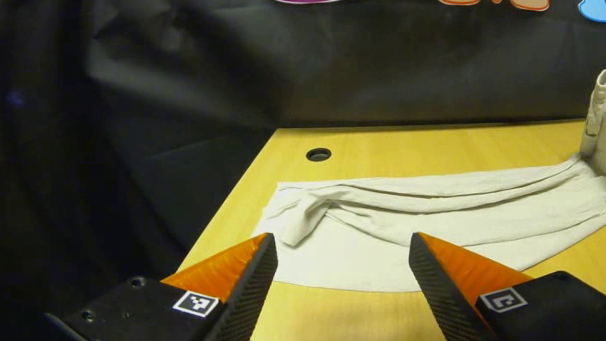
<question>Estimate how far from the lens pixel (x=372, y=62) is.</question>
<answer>49.0 centimeters</answer>
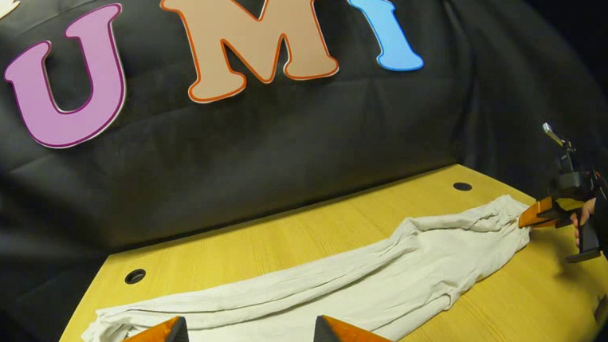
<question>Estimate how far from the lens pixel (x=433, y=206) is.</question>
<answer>55.4 centimeters</answer>
